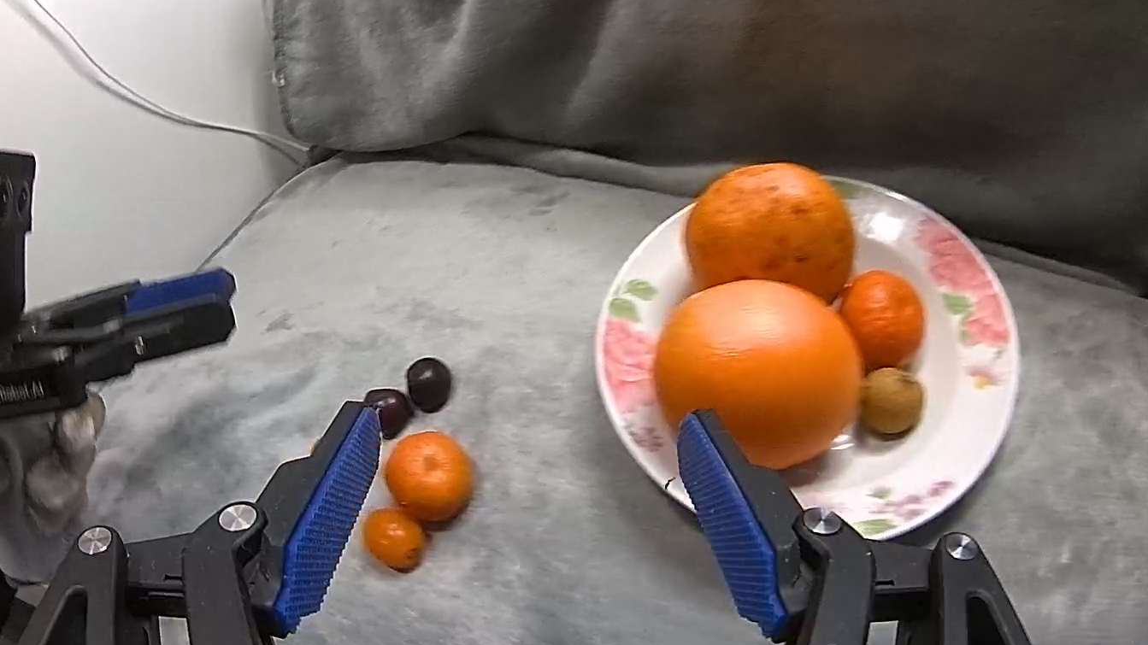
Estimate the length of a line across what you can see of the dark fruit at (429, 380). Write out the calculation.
Actual size ≈ 2.7 cm
Edges: (429, 357), (429, 412)
Size in the image = 412 - 357 = 55 px
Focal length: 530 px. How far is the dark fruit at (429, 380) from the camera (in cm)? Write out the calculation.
Distance from the camera = focal length · actual size / size in the image = 530 · 2.7 / 55 = 26.0 cm
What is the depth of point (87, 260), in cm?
35.1
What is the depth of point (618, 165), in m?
0.332
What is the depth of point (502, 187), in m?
0.359
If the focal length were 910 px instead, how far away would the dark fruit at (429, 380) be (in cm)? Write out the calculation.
Distance from the camera = focal length · actual size / size in the image = 910 · 2.7 / 55 = 44.7 cm
